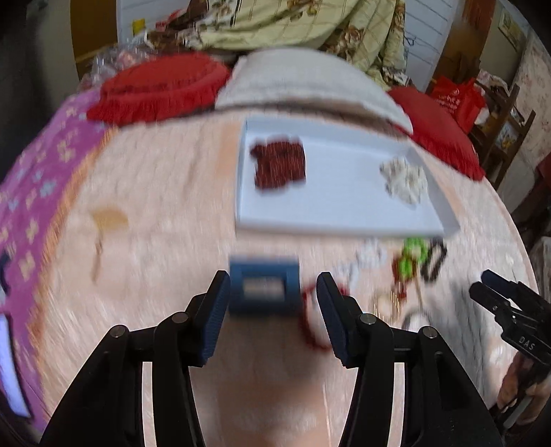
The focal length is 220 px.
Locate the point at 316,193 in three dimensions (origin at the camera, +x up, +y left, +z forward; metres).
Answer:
(0.039, -0.053, 0.281)

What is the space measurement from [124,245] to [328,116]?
44.6 centimetres

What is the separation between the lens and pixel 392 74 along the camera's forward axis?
774 mm

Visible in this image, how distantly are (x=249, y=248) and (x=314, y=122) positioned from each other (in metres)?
0.245

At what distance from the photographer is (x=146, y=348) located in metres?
0.059

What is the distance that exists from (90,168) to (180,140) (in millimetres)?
171

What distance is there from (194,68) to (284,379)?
0.522 meters

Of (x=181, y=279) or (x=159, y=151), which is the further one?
(x=159, y=151)

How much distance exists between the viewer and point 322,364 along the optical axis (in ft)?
0.542

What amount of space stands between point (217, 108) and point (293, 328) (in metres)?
0.393

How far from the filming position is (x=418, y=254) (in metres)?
0.250

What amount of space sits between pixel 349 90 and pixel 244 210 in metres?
0.333

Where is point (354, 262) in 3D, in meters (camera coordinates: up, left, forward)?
(-0.044, -0.088, 0.231)

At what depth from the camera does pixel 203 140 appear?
1.042ft

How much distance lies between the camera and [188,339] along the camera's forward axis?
0.067 metres

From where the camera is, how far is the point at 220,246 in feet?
0.720

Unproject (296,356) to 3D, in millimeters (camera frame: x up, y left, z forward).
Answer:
(-118, -19, 168)

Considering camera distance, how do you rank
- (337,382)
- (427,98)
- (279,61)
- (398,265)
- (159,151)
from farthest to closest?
(427,98) > (279,61) > (159,151) > (398,265) > (337,382)

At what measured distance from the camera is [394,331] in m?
0.066

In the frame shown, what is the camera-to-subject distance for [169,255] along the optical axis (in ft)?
0.672

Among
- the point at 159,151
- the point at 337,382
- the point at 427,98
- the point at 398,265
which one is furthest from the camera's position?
the point at 427,98

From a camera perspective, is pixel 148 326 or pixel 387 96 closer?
pixel 148 326

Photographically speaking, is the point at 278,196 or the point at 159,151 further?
the point at 159,151
